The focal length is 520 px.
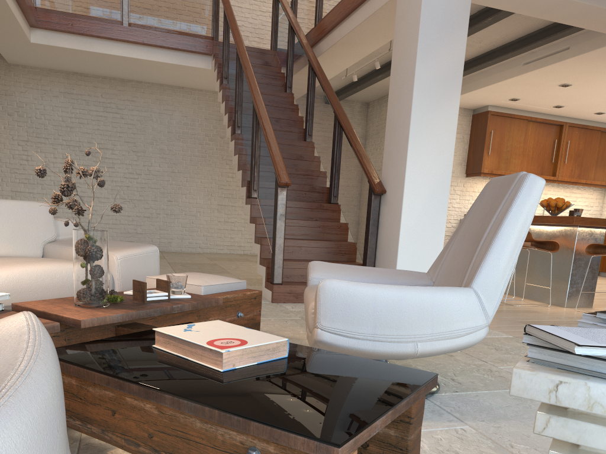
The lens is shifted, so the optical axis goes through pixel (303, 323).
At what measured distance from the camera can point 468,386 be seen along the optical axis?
250 cm

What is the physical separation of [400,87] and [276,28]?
4405mm

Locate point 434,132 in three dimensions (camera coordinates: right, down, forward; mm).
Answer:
(1098, -1596, 4320)

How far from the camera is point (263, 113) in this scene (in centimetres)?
503

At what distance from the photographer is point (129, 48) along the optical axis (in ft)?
24.2

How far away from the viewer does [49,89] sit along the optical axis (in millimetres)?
8372

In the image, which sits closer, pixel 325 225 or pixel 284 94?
pixel 325 225

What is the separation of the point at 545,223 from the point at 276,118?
354cm

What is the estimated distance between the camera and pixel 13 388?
0.66 meters

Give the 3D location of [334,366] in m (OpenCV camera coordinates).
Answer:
(0.09, 0.12, 1.46)

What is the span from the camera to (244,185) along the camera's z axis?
18.4ft

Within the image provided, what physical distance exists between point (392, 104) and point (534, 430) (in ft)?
13.5

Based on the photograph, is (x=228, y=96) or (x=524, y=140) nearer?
(x=228, y=96)

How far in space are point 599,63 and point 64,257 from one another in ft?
21.5

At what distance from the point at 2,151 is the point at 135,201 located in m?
2.15

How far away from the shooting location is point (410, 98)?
4.23 m

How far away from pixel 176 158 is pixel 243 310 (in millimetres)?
7416

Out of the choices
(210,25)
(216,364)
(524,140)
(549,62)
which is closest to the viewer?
(216,364)

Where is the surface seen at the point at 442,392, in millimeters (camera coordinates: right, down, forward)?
(645, 322, 2379)

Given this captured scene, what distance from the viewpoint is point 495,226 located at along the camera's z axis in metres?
2.15

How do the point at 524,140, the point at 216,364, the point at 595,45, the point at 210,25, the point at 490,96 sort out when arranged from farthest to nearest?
the point at 524,140 → the point at 490,96 → the point at 210,25 → the point at 595,45 → the point at 216,364

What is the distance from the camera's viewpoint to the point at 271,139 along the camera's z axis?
4.73 m

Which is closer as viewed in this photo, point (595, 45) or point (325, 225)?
point (325, 225)
